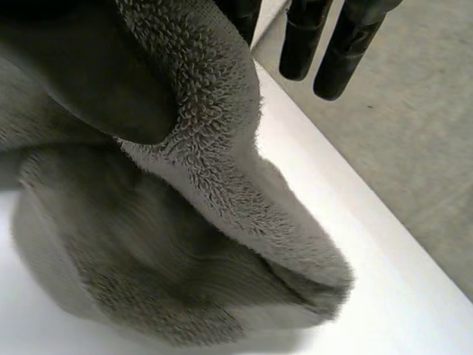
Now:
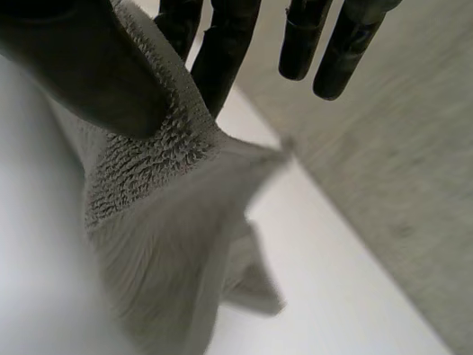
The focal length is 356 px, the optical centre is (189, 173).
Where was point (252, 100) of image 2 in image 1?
[336, 142]
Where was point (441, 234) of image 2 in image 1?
out of view
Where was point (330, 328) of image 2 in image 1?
out of view
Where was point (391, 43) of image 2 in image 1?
out of view
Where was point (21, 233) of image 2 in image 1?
[43, 327]
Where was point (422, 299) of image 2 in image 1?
out of view
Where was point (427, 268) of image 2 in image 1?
out of view
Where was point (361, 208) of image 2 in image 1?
out of view
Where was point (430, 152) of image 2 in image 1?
out of view
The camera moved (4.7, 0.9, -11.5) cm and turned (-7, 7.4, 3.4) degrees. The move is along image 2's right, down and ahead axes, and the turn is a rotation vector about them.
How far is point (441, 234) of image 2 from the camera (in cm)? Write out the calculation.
Same point in image 1: out of view, so can't triangulate
Estimated depth ≈ 57.4 cm
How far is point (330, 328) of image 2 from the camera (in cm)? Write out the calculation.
Same point in image 1: out of view, so can't triangulate
Estimated depth ≈ 43.5 cm
